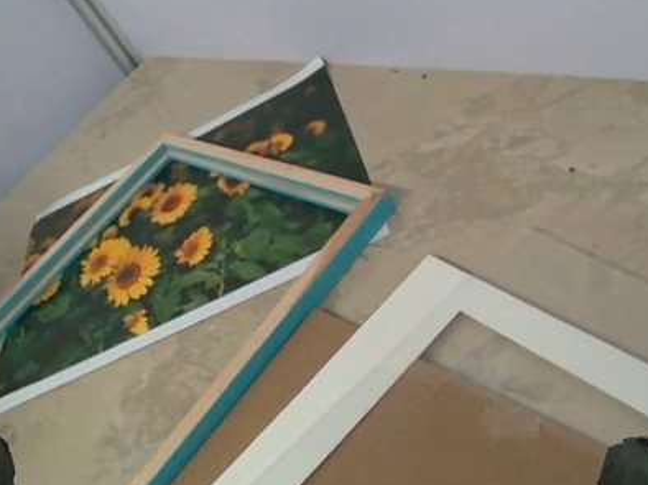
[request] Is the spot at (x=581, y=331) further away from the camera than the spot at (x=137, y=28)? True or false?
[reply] False
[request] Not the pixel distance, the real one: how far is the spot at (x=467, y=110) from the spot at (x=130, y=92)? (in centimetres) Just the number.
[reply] 53.7
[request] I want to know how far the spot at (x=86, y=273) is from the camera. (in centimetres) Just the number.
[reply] 64.4
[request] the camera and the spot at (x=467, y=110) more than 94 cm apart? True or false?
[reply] False
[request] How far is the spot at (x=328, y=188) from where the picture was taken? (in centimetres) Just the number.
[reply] 53.4
